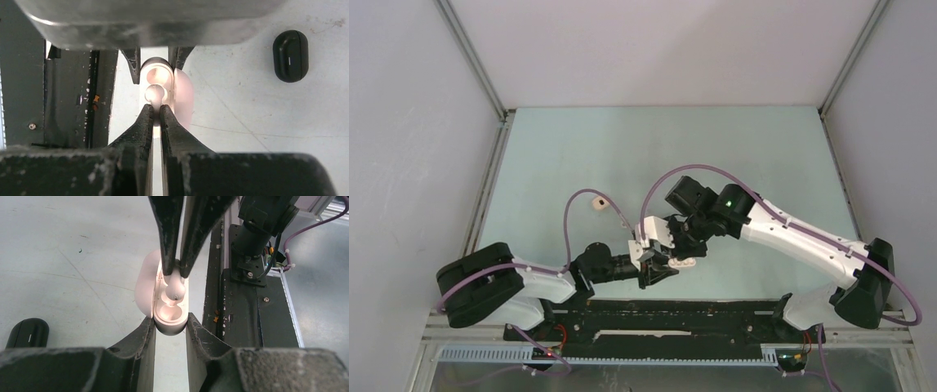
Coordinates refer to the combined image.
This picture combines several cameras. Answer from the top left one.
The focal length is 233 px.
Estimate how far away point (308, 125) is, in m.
0.336
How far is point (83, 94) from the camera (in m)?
0.318
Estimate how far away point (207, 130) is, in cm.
34.0
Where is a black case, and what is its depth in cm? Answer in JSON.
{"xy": [290, 56], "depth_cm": 27.7}
